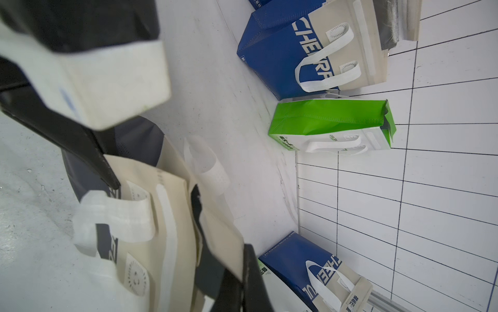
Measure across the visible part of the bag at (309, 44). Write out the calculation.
Actual size: about 27.3 cm
Edge pixels: (238, 55), (378, 35)
Size in pixels = sqrt((378 - 238)^2 + (55 - 35)^2) = 141 px
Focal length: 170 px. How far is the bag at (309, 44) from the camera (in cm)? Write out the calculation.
Distance = focal length * actual size / size in pixels = 170 * 27.3 / 141 = 32.9 cm
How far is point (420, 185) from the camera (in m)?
0.434
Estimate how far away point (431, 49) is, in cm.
37.5
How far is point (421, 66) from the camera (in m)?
0.390
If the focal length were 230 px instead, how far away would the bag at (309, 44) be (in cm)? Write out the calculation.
Distance = focal length * actual size / size in pixels = 230 * 27.3 / 141 = 44.5 cm
